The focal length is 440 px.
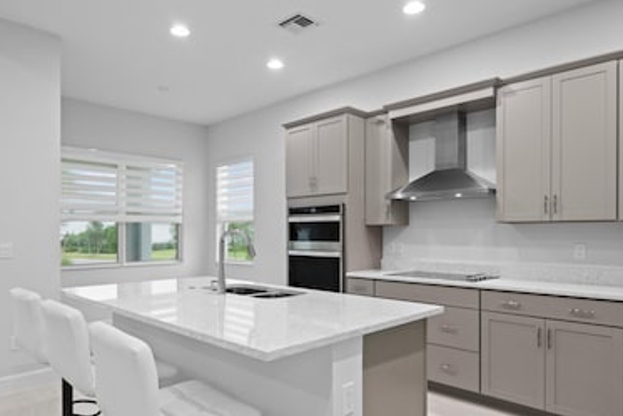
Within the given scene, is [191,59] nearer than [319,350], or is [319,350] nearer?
[319,350]

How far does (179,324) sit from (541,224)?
3.09 meters

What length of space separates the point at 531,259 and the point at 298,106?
3.10 metres

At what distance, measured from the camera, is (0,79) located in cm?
332

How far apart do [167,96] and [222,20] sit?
6.58 ft

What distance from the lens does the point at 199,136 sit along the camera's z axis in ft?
21.5

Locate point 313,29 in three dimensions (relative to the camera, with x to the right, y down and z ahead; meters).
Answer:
(-0.01, -1.45, 3.74)

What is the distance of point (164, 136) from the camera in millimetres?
6106

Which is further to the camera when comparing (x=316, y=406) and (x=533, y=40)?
(x=533, y=40)

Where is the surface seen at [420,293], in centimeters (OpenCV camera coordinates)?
(86, 70, 361)

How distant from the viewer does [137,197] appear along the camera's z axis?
579 centimetres

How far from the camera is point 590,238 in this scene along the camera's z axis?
3435 mm

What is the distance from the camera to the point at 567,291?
118 inches

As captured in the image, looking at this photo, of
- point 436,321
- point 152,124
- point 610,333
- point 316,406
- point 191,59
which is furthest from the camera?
point 152,124

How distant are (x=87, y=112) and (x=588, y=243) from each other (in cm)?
538

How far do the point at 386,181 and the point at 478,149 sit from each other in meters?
0.85

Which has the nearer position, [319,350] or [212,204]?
[319,350]

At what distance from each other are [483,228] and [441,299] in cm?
89

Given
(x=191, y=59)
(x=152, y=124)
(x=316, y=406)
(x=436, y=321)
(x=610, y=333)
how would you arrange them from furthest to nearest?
(x=152, y=124), (x=191, y=59), (x=436, y=321), (x=610, y=333), (x=316, y=406)

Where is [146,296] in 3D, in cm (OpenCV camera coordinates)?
(-97, 52, 246)

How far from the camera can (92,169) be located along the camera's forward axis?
5373 mm

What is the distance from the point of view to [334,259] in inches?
170

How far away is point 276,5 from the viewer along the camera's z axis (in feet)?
11.0
